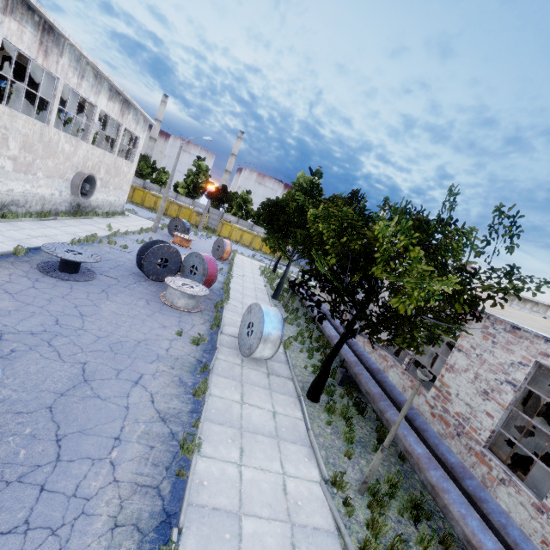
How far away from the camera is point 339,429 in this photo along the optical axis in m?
8.55

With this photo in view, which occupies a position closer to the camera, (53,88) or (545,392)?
(545,392)

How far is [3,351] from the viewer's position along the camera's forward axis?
21.0ft

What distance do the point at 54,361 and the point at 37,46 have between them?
15.8m

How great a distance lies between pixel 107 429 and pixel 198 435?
5.95 feet

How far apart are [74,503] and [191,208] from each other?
42.4 metres

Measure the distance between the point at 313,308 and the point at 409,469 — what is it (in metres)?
5.40

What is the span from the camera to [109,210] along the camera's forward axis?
26312 mm

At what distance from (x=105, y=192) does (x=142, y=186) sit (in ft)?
87.1

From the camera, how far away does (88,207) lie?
22625 millimetres

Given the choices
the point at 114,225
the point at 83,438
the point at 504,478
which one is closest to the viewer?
the point at 83,438

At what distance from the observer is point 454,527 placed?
5.46 metres

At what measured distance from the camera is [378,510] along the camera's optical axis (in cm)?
610

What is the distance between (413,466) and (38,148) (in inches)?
876

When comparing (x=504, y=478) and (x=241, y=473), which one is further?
(x=504, y=478)

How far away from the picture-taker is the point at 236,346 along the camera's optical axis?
11.1m

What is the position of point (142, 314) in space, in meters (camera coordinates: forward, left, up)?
(10.55, 5.10, -1.53)

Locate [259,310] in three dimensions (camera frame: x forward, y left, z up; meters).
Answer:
(10.27, 0.59, -1.33)

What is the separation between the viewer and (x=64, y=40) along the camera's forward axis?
14609 millimetres

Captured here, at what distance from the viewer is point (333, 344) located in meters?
12.9

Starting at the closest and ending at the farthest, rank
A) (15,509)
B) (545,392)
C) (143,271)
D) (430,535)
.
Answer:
(15,509) → (430,535) → (545,392) → (143,271)

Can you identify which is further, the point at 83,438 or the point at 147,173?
the point at 147,173

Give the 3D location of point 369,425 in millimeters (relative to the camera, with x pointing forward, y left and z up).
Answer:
(9359, -3203, -5133)
